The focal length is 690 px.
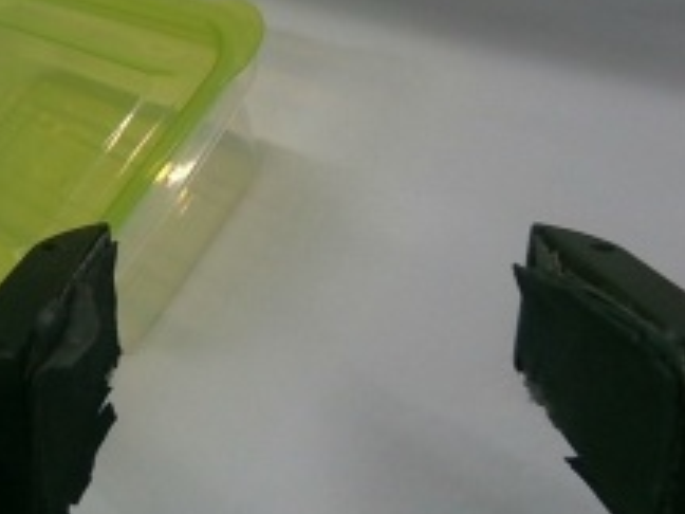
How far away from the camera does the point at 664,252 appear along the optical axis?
174mm

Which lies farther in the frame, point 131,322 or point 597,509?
point 131,322

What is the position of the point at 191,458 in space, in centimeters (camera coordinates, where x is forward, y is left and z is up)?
(18.0, 4.0, -5.3)

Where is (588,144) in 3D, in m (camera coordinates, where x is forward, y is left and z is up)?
(0.192, -0.065, 0.030)

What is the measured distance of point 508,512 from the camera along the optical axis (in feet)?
0.515

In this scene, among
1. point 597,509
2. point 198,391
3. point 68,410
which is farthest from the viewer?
point 198,391

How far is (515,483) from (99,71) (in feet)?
0.515

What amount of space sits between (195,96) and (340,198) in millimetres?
54

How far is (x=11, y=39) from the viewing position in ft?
0.706

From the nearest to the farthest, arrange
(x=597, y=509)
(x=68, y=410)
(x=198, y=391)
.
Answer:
1. (x=68, y=410)
2. (x=597, y=509)
3. (x=198, y=391)

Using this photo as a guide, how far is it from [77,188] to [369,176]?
8.4 centimetres

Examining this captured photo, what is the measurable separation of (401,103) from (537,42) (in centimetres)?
4.3

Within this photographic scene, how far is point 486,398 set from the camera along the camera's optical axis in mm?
169

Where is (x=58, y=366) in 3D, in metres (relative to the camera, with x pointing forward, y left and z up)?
(0.073, 0.031, -0.012)

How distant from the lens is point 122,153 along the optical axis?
0.179m

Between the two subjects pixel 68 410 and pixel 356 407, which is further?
pixel 356 407

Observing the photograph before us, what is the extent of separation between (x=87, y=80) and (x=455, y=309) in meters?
0.124

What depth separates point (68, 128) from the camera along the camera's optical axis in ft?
0.625

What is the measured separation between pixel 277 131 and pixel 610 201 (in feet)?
0.331

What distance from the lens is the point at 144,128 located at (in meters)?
0.180

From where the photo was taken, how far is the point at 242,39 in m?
0.179

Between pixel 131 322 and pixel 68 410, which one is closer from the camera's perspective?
pixel 68 410

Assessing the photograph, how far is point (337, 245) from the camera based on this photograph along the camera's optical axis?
198 mm
